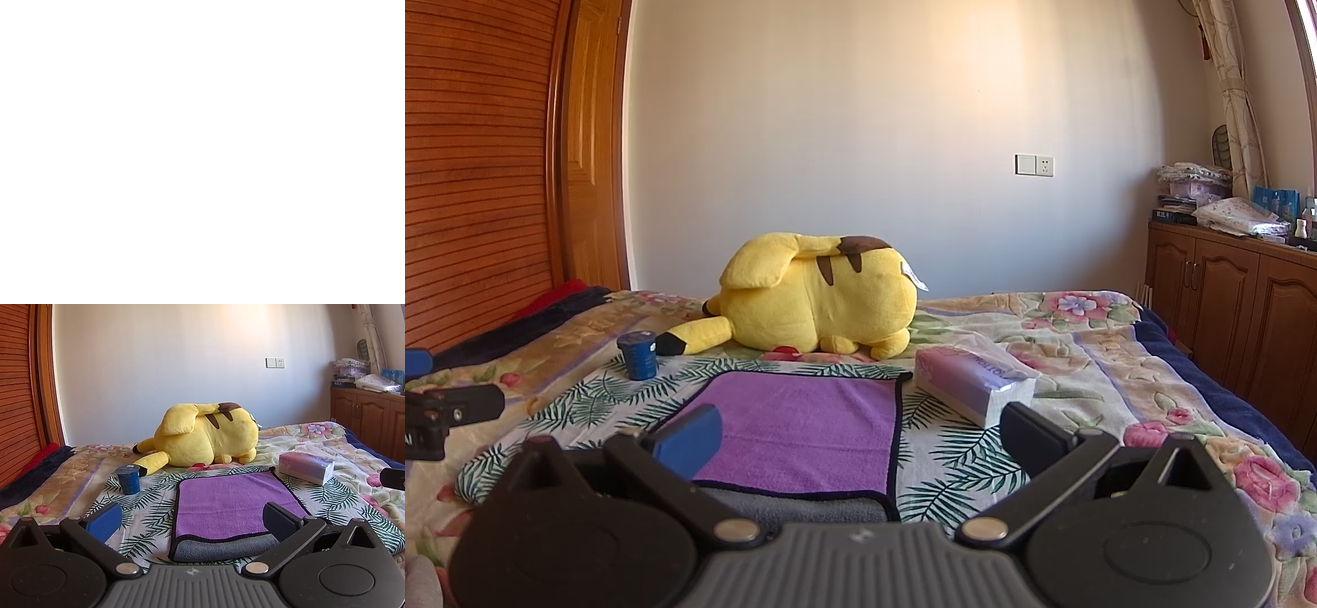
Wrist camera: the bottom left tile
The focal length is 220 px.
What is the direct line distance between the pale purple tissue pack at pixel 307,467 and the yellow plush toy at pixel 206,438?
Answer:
approximately 347 mm
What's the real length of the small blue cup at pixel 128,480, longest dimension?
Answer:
approximately 78 mm
